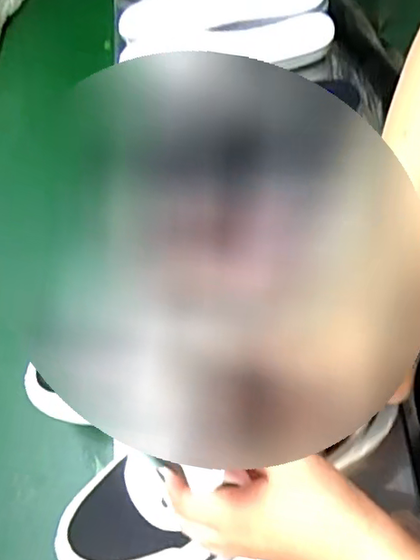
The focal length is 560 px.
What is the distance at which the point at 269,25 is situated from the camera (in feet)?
2.045

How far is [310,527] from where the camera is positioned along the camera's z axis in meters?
0.273

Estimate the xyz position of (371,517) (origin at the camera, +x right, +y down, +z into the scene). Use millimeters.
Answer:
(81, 119, 265)

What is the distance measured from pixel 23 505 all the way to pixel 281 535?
29.1 centimetres

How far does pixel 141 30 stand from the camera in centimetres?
65.6

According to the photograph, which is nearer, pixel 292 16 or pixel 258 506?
pixel 258 506

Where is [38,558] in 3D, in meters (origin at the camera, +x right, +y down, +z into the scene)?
(-0.142, 0.233, 0.453)

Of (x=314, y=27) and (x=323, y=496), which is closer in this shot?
(x=323, y=496)

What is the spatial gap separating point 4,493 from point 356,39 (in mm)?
934

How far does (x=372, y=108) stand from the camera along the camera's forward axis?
1.051m

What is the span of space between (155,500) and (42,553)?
0.500 feet

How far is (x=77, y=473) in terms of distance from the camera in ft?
1.562

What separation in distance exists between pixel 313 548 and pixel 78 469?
267 mm

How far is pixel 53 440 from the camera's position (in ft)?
1.654

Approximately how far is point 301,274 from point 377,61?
1.820ft

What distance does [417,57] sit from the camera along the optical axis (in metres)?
0.279

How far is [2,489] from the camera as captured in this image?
1.610 feet

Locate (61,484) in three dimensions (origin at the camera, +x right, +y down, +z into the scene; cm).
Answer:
(-13.0, 18.1, 48.2)

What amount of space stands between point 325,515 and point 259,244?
0.427 m

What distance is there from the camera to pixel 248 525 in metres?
0.286
